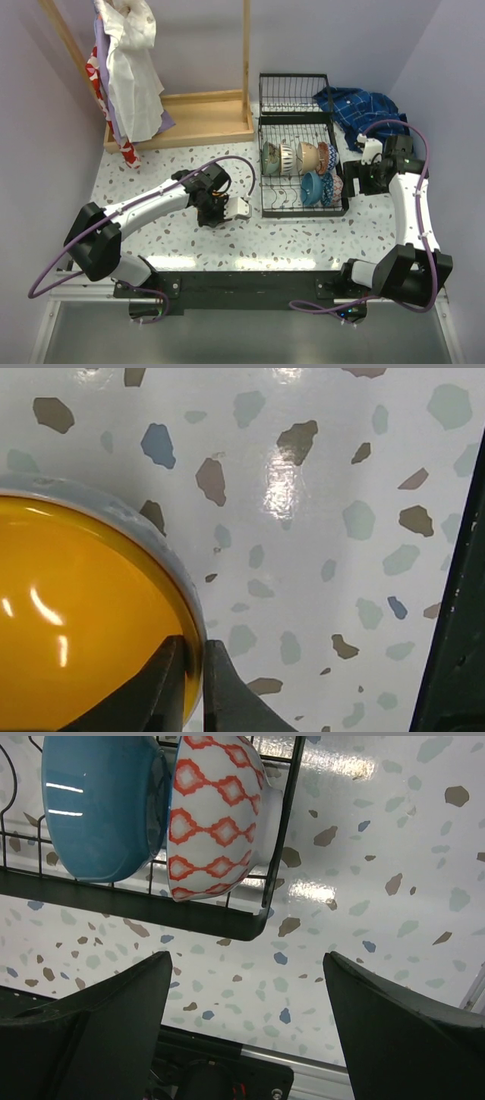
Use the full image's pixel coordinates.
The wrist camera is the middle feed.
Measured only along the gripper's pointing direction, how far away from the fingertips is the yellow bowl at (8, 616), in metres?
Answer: 0.014 m
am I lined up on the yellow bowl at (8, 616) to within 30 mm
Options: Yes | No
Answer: No
